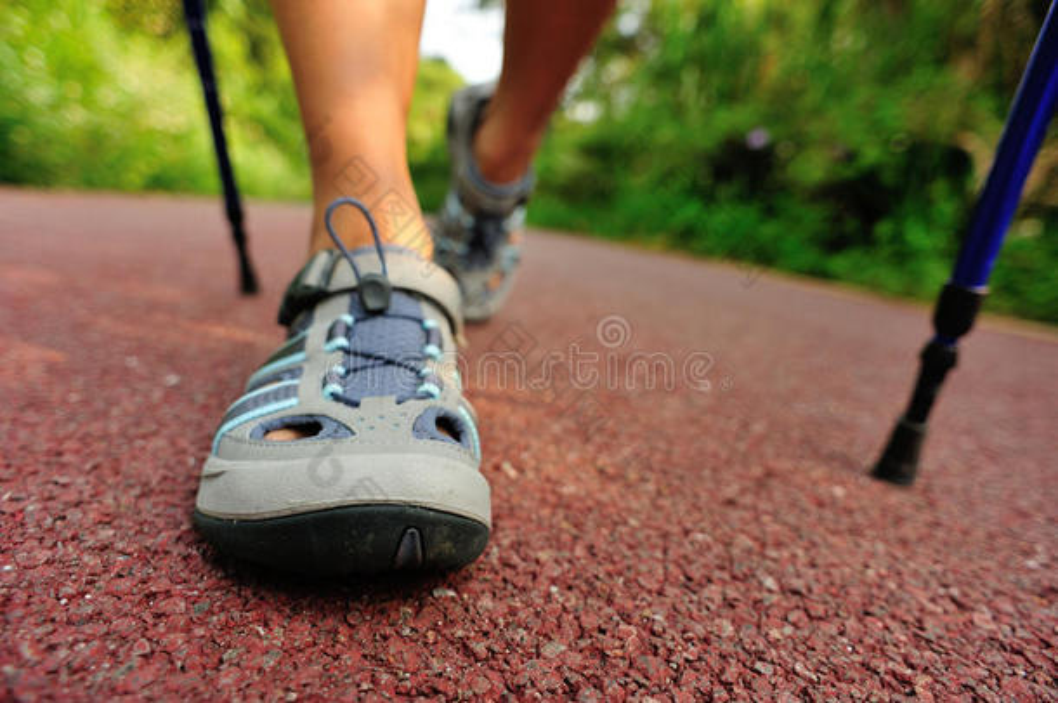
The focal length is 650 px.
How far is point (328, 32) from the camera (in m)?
0.303
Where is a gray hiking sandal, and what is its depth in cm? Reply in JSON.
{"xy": [354, 427], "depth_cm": 24.7}
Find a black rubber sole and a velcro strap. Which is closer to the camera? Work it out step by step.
Black rubber sole: pixel (352, 540), depth ≈ 22.0 cm
Velcro strap: pixel (366, 262), depth ≈ 30.6 cm
Compare the depths: 22.0 < 30.6
Answer: black rubber sole
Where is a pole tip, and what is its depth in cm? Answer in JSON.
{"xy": [902, 453], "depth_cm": 38.1}
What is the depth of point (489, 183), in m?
0.529
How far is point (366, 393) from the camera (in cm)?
26.5
